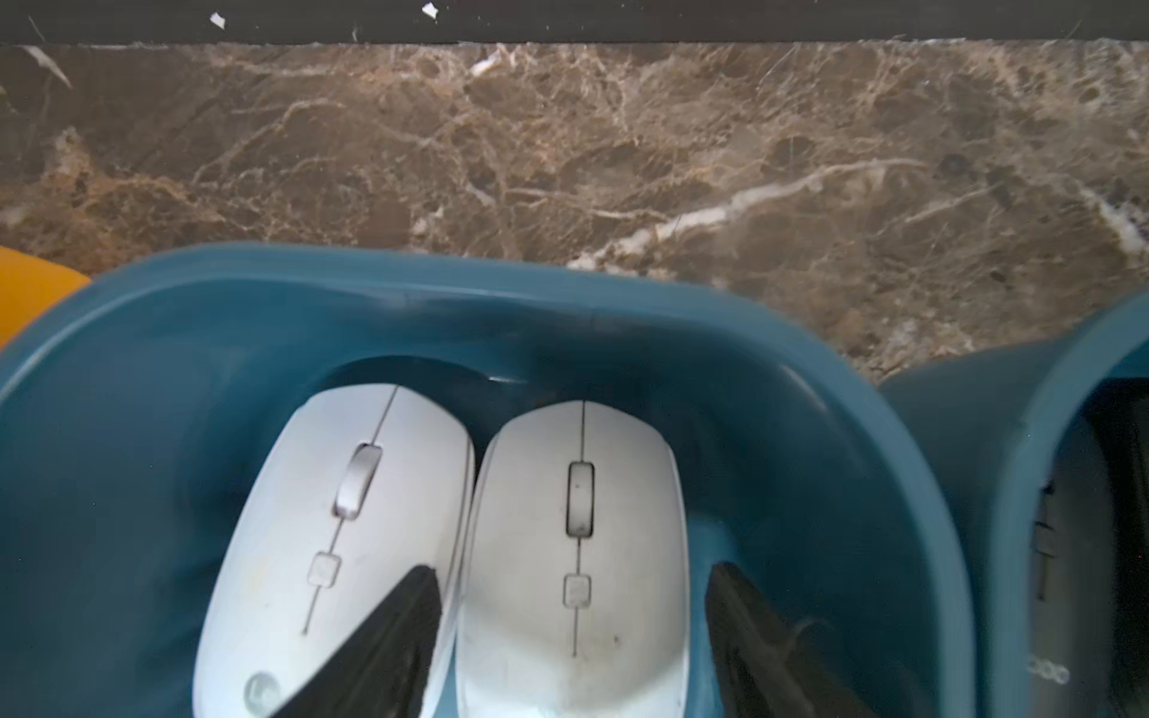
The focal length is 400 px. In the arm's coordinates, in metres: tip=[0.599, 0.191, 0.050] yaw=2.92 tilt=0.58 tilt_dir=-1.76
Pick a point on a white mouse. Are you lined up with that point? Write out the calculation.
White mouse: at (576, 587)
Going straight down, the gripper lands at: (574, 586)
Offset right in the image ≈ 0.001 m
Offset up in the image ≈ -0.001 m
Image right, in the arm's axes = (cos(yaw), sin(yaw)) = (cos(2.92), sin(2.92)) = (-0.976, 0.220)
Image up, in the arm's axes = (-sin(yaw), cos(yaw)) = (-0.220, -0.976)
Move = offset right × image right + offset up × image up = 0.001 × (-0.976, 0.220) + (-0.001) × (-0.220, -0.976) = (-0.001, 0.001) m
Goal = tip + move = (0.599, 0.191) + (-0.001, 0.001) = (0.598, 0.192) m
Length of the move = √((-0.001)² + 0.001²) = 0.001 m
Lined up (within 0.02 m)? 0.001 < 0.02, so yes
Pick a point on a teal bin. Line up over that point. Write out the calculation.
Teal bin: at (157, 380)
Going straight down, the gripper lands at: (574, 586)
Offset right in the image ≈ -0.083 m
Offset up in the image ≈ 0.044 m
Image right, in the arm's axes = (cos(yaw), sin(yaw)) = (cos(2.92), sin(2.92)) = (-0.976, 0.220)
Image up, in the arm's axes = (-sin(yaw), cos(yaw)) = (-0.220, -0.976)
Move = offset right × image right + offset up × image up = -0.083 × (-0.976, 0.220) + 0.044 × (-0.220, -0.976) = (0.071, -0.061) m
Goal = tip + move = (0.599, 0.191) + (0.071, -0.061) = (0.670, 0.130) m
Length of the move = √(0.071² + (-0.061)²) = 0.094 m
Lined up already (within 0.02 m)? 0.094 ≥ 0.02, so no
